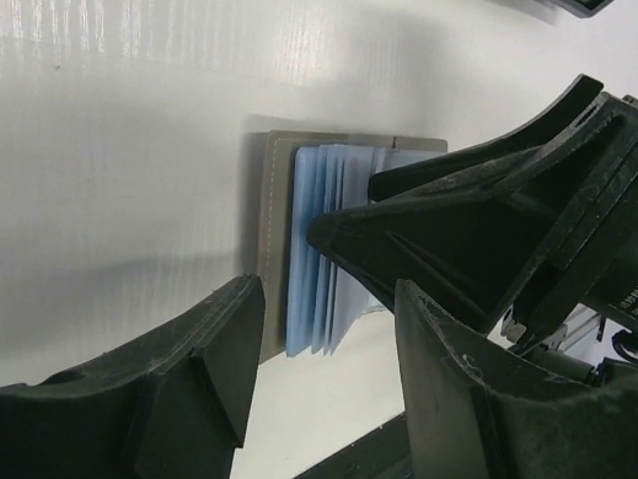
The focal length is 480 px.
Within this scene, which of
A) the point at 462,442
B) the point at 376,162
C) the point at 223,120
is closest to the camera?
the point at 462,442

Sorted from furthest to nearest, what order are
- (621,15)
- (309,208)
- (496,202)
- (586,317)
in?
(586,317) > (621,15) > (309,208) > (496,202)

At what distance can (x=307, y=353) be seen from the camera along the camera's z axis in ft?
0.860

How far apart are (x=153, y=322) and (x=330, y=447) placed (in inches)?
6.38

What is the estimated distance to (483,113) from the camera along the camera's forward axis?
1.085 feet

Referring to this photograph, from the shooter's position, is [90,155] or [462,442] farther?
[90,155]

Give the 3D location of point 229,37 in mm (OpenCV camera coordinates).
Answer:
(-34, -78, 185)

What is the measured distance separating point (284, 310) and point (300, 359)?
0.149ft

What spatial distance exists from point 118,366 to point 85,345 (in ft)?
0.361

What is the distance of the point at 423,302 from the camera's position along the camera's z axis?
11.4cm

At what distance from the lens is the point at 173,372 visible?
0.251ft

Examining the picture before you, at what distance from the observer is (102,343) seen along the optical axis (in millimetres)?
179

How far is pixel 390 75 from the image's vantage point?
25.4 cm

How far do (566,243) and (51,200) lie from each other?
0.161m

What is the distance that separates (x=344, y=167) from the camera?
0.741ft

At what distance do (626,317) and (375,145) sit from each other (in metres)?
0.142

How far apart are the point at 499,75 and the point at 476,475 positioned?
1.078ft

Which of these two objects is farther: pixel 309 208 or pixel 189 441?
pixel 309 208

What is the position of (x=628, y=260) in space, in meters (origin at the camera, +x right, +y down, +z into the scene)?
(0.107, 0.007, 0.160)

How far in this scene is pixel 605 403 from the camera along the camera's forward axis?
33mm

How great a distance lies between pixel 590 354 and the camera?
2.526ft

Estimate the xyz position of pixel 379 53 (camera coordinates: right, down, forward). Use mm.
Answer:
(31, -96, 244)

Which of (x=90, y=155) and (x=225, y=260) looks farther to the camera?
(x=225, y=260)
